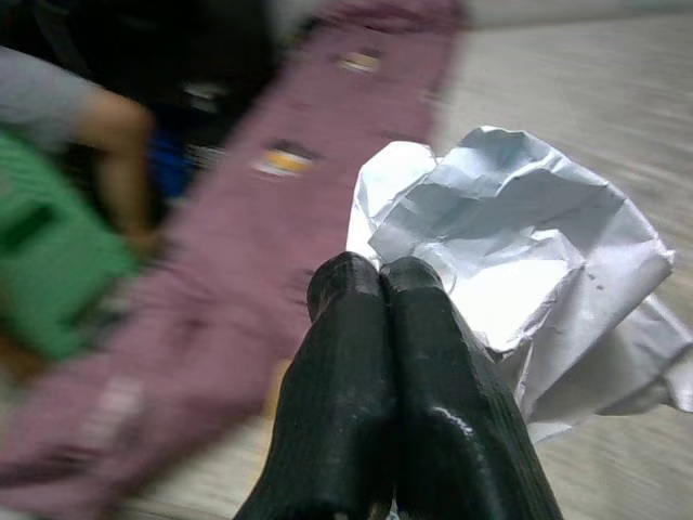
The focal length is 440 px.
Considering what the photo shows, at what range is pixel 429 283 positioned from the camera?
8.6 centimetres

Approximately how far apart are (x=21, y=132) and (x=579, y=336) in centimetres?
114.9

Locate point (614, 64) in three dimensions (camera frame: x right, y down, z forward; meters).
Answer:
(0.567, -0.407, 0.921)

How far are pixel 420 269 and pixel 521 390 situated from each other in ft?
0.13

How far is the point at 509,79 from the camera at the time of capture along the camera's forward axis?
94.2cm

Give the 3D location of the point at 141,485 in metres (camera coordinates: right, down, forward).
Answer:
(-0.189, 0.211, 0.408)

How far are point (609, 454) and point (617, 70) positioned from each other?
834 mm

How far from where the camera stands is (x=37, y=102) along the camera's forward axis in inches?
36.00

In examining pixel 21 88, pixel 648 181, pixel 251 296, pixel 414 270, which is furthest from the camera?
pixel 21 88

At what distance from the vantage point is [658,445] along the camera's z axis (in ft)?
1.22

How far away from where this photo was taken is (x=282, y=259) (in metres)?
0.59

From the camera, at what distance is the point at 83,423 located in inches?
16.27

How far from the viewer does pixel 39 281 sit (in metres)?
0.97

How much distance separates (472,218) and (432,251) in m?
0.01

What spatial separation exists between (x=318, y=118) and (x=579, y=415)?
0.85 meters

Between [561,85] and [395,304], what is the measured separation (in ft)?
3.24

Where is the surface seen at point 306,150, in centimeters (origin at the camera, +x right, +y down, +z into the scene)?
(-7.1, -20.0, 81.6)

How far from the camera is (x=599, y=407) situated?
0.11m

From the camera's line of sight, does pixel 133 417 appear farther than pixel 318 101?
No

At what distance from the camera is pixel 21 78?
0.90 meters

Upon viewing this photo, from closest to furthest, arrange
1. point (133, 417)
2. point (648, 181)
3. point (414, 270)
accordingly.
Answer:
point (414, 270)
point (133, 417)
point (648, 181)

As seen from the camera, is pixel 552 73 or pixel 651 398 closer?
pixel 651 398

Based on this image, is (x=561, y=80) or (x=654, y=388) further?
(x=561, y=80)
